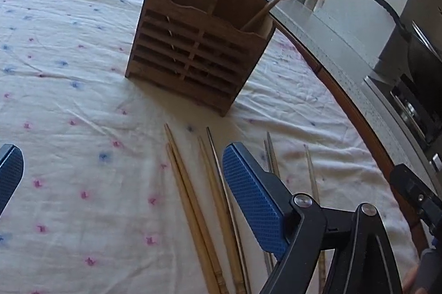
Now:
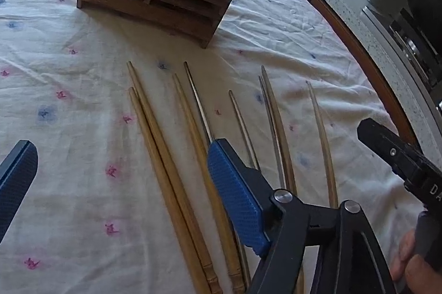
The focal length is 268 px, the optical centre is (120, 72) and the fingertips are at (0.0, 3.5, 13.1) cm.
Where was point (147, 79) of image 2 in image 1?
[178, 138]
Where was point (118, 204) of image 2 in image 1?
[156, 224]
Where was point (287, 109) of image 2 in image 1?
[285, 166]
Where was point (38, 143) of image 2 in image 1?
[98, 177]
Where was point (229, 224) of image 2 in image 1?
[237, 246]
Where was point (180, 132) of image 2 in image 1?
[202, 178]
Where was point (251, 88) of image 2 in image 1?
[257, 149]
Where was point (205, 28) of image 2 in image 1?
[224, 101]
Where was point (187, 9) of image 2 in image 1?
[212, 86]
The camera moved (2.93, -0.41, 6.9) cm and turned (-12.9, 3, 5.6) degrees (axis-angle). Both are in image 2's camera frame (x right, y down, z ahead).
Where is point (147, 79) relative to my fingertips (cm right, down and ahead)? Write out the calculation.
In image 1: (178, 138)
Lens distortion: too large to triangulate
Depth ≈ 21.7 cm
Right of the camera = (x − centre x) × depth ÷ focal length = (147 − 120) × 21.7 ÷ 268 = 2.2 cm
Down from the camera = (y − centre y) × depth ÷ focal length = (79 − 72) × 21.7 ÷ 268 = 0.6 cm
Offset = (right, down, depth) − fingertips = (2.2, 0.6, 21.7) − (0.0, 3.5, 13.1) = (2.2, -2.9, 8.6) cm
Between the fingers? no
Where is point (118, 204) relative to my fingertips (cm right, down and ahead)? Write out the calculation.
In image 1: (156, 224)
Lens distortion: too large to triangulate
Depth ≈ 14.6 cm
Right of the camera ≈ -0.1 cm
Down from the camera ≈ 7.9 cm
Offset = (right, down, depth) − fingertips = (-0.1, 7.9, 14.6) − (0.0, 3.5, 13.1) = (-0.1, 4.4, 1.5) cm
Between the fingers? no
